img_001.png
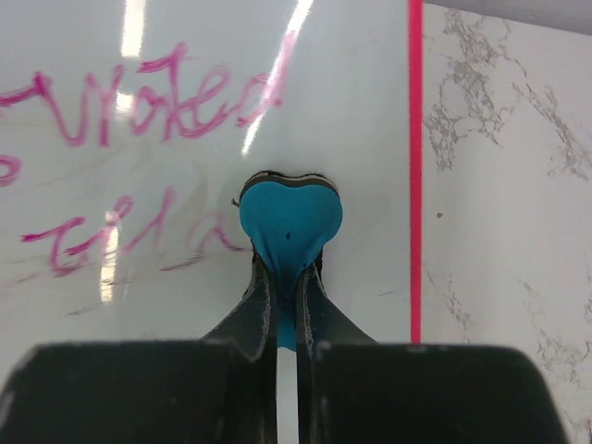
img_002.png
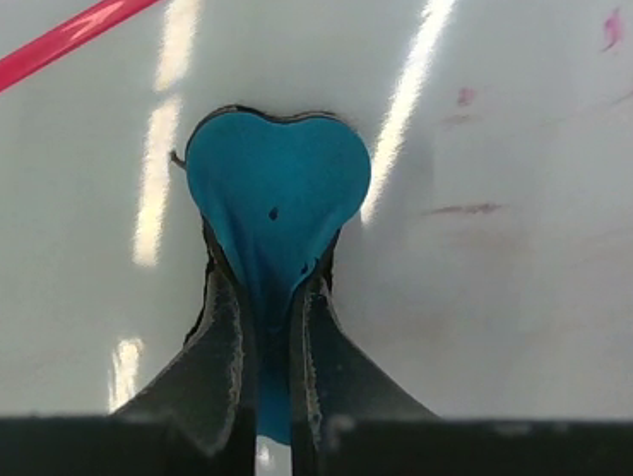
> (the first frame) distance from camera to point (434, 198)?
Point (434, 198) sits 10.4 inches from the camera.
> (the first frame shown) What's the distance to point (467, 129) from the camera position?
Measured from the camera, point (467, 129) is 10.8 inches away.
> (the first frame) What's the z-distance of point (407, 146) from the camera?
Seen from the camera, point (407, 146) lies at a depth of 10.6 inches.
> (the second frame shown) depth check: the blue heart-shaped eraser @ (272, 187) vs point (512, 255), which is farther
Of the blue heart-shaped eraser @ (272, 187) and point (512, 255), the more remote from the camera is point (512, 255).
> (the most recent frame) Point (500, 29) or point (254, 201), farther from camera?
As for point (500, 29) and point (254, 201), the farther away is point (500, 29).
